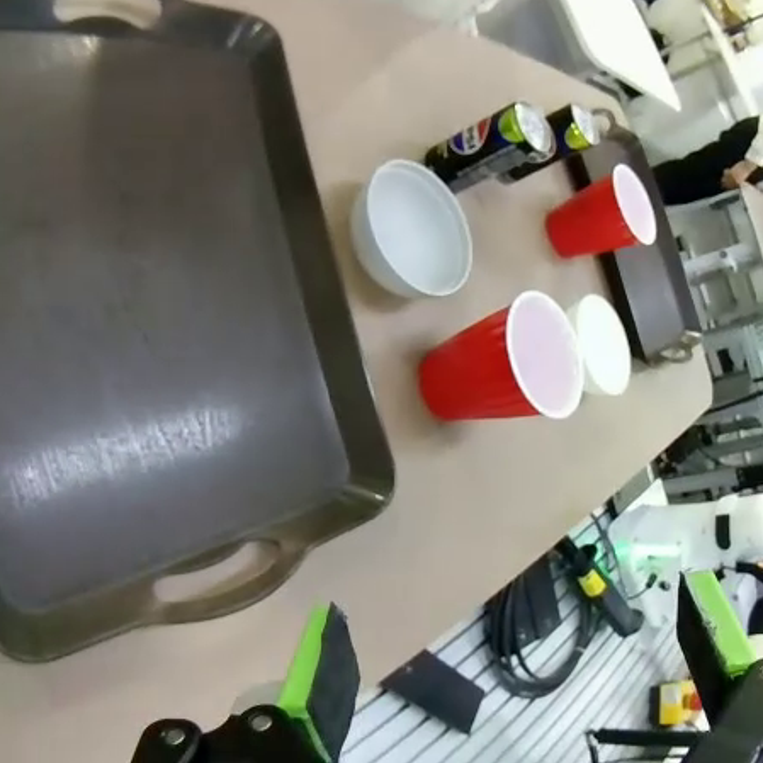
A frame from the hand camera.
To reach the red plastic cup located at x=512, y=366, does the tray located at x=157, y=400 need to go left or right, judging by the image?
right
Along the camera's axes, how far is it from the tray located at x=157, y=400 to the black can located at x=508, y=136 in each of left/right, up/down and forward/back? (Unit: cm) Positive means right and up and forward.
[21.6, 22.5, 19.5]
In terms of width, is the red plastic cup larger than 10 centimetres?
no
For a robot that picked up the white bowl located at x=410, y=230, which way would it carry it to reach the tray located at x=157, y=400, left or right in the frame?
left
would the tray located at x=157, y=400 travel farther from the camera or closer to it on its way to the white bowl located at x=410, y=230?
farther
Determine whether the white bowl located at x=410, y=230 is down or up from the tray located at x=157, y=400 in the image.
up
